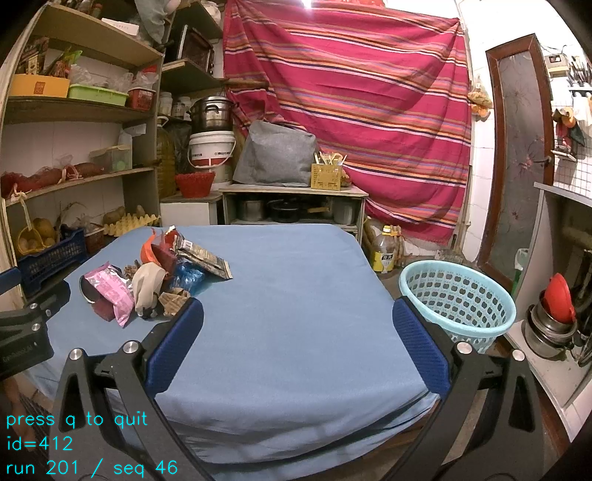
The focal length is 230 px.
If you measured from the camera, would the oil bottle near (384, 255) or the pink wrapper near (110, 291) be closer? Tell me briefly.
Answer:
It's the pink wrapper.
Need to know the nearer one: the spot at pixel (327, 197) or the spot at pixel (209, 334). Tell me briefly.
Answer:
The nearer one is the spot at pixel (209, 334).
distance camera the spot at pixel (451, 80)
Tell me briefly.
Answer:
Estimated at 1131 millimetres.
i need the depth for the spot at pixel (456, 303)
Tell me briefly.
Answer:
Estimated at 422 millimetres.
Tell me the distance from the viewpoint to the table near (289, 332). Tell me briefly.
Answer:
Estimated at 288 millimetres.
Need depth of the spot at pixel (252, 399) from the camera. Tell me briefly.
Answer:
Looks like 186 millimetres.
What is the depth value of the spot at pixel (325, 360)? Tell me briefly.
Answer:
Maybe 241 millimetres.
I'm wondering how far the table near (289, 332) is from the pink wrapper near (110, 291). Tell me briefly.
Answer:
290 millimetres
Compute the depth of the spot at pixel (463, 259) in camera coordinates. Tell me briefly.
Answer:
Roughly 1534 millimetres.
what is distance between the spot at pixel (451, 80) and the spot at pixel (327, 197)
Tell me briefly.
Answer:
approx 1416 millimetres
